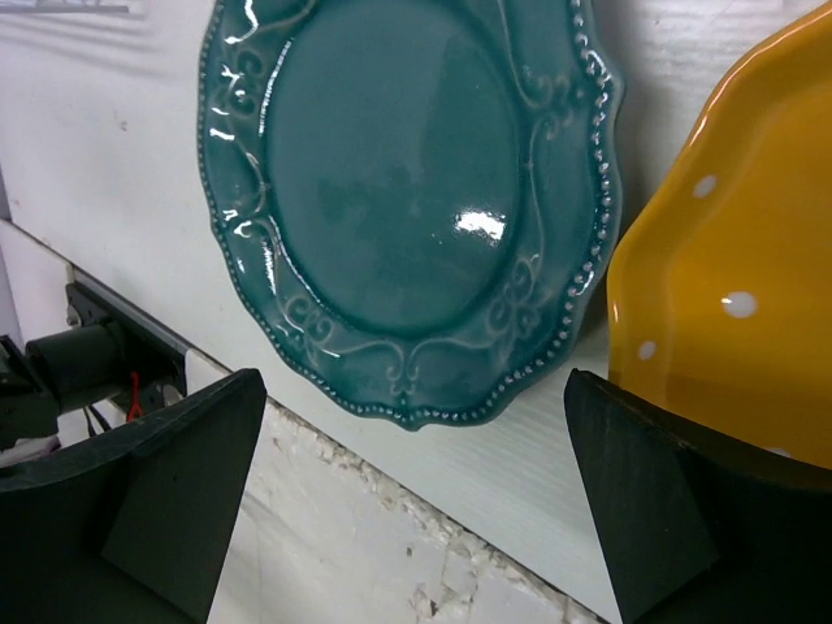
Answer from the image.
Query: Which way must the teal plate near 417,195 move to reach the yellow dotted plate near 741,260, left or right?
A) left B) right
Result: B) right
Query: If the robot picked up the teal plate near 417,195 and set it down at the yellow dotted plate near 741,260, would the object move farther from the camera or closer to the camera?
A) farther B) closer
Result: B) closer
